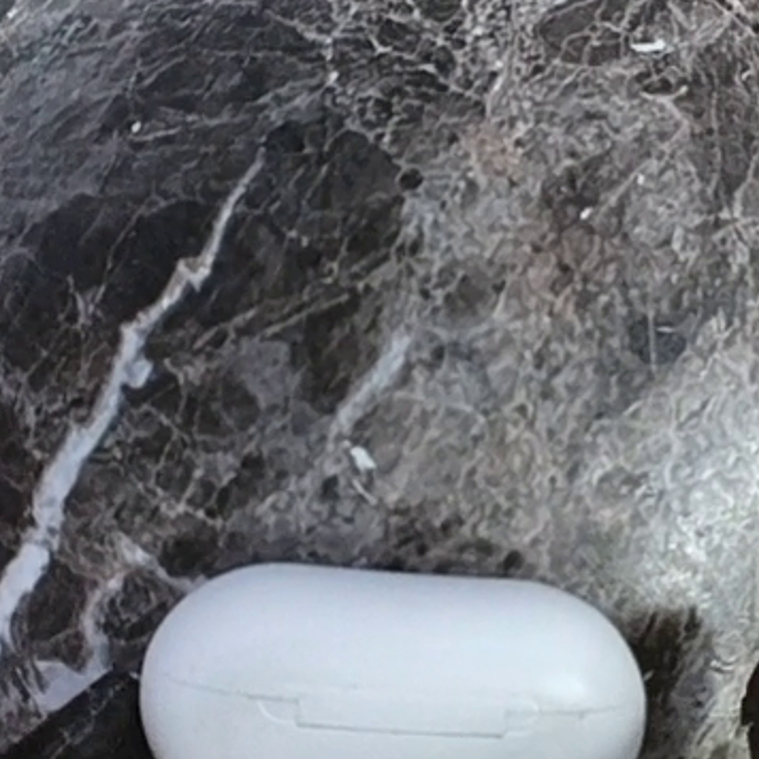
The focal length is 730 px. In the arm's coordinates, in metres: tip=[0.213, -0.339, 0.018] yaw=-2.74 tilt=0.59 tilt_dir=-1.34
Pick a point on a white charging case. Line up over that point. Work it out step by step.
White charging case: pixel (320, 700)
Going straight down, the gripper lands at: (456, 717)
Gap right in the picture ≈ -0.019 m
Gap up in the picture ≈ 0.007 m
Picture right, in the arm's axes = (cos(yaw), sin(yaw)) = (cos(-2.74), sin(-2.74)) = (-0.920, -0.391)
Picture up, in the arm's axes = (-sin(yaw), cos(yaw)) = (0.391, -0.920)
Move = gap right · picture right + gap up · picture up = -0.019 · (-0.920, -0.391) + 0.007 · (0.391, -0.920) = (0.020, 0.001) m
New position = tip + move = (0.213, -0.339) + (0.020, 0.001) = (0.233, -0.338) m
Distance to move = √(0.020² + 0.001²) = 0.02002 m
Lined up before the move (within 0.02 m)? 0.02002 ≥ 0.02, so no
